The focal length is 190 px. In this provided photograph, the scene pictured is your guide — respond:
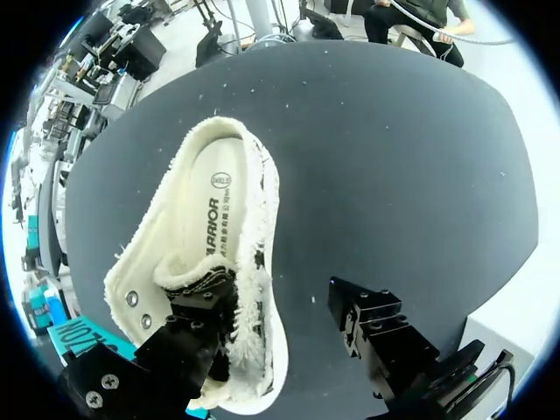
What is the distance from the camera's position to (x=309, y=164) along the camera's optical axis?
0.482 ft

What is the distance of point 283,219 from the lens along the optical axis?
0.15m

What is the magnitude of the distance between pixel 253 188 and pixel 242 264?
37mm

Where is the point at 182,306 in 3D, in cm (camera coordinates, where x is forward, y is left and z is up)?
(6.5, 4.5, -4.0)

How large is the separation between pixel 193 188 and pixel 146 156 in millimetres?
129

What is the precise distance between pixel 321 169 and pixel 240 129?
7.3 cm

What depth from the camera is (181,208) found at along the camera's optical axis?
110mm

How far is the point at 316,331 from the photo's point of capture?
5.50 inches

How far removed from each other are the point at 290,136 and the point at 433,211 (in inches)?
5.86

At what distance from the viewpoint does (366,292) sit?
0.09 meters

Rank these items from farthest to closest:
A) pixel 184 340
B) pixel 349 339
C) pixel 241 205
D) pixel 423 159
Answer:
pixel 423 159 > pixel 241 205 > pixel 349 339 > pixel 184 340

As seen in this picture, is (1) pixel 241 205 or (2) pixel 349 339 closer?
(2) pixel 349 339

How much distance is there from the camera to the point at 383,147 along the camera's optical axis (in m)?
0.14

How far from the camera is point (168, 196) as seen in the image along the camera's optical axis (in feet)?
0.33

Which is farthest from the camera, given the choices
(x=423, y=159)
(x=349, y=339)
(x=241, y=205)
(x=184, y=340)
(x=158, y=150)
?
(x=158, y=150)

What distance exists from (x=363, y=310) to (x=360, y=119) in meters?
0.15

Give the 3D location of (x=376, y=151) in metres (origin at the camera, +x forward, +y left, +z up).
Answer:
(0.141, -0.080, 0.055)

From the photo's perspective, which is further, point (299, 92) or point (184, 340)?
point (299, 92)

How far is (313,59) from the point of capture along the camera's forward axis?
5.97 inches

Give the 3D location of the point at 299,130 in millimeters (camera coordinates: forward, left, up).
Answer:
(149, -13, 73)

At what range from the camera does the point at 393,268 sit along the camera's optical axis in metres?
0.14

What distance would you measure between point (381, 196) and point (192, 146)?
0.15 m

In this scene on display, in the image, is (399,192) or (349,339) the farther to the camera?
(399,192)
